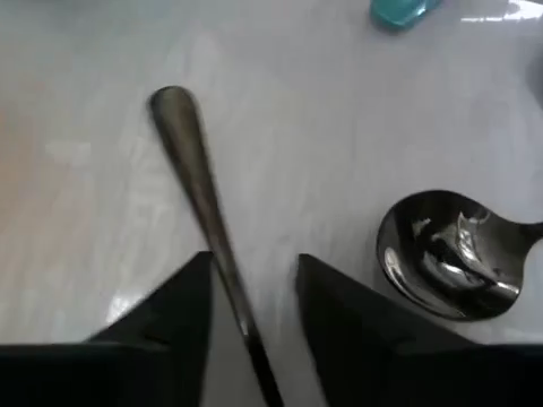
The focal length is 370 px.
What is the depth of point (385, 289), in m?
0.099
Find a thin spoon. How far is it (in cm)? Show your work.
Position in the image: (451, 249)
Edges: (462, 318), (482, 206)
Size in the image = √((482 − 462)² + (318 − 206)²) = 114 px
Actual size ≈ 2.8 cm
Depth = focal length × actual size ÷ size in the image = 370 × 2.8 ÷ 114 = 9.1 cm
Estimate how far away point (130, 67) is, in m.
0.127
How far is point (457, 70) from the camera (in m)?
0.120
